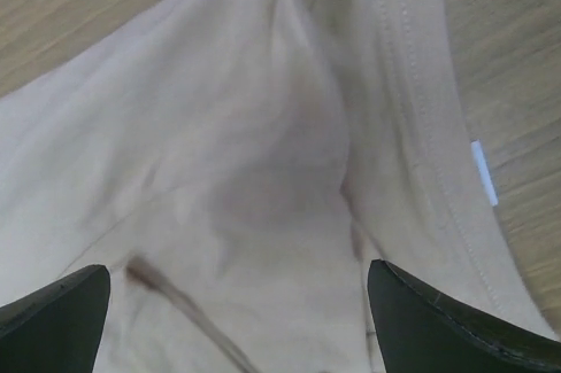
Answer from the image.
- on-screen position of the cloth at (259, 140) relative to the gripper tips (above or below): Above.
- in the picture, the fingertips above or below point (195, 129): Below.
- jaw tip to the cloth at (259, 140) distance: 77mm.
